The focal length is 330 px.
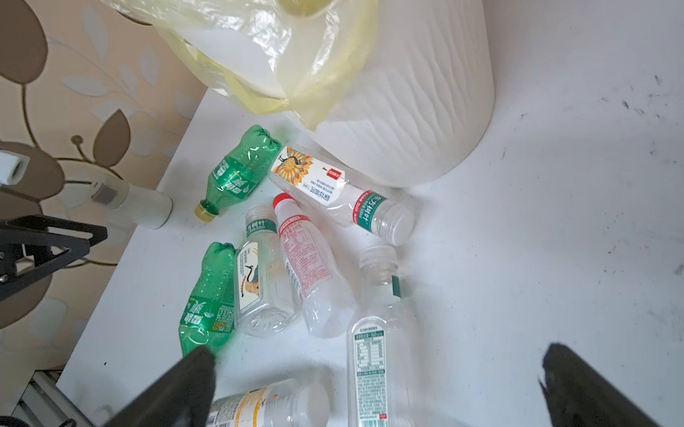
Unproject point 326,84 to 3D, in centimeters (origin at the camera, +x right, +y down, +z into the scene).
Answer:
(-0.9, -8.1, 21.5)

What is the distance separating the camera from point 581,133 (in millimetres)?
308

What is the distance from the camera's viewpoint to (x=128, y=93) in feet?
2.381

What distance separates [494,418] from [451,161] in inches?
9.10

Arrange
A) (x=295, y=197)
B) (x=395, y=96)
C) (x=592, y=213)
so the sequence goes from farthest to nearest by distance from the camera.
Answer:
(x=295, y=197)
(x=592, y=213)
(x=395, y=96)

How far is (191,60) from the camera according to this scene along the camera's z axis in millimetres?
258

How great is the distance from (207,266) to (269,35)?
1.129ft

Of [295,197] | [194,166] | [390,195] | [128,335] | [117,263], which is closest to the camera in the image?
[390,195]

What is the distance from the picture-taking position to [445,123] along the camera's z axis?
1.016 feet

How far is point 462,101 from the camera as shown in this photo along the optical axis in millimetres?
305

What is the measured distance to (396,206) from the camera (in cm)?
35.2

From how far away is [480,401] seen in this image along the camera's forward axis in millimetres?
291

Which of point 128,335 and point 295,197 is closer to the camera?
point 295,197

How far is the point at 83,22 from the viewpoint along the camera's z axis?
65.2 centimetres

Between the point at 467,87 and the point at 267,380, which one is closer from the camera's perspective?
the point at 467,87

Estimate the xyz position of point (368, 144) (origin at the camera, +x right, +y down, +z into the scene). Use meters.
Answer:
(0.027, -0.063, 0.314)

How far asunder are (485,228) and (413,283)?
9.4 centimetres

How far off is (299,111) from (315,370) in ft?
0.898

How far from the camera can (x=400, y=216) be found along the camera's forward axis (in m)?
0.345

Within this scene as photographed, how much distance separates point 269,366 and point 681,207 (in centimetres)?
44.2

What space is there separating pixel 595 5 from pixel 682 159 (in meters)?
0.210

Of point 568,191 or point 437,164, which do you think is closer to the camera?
point 568,191

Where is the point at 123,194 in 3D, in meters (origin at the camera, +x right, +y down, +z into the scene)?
(-0.360, -0.034, 0.600)
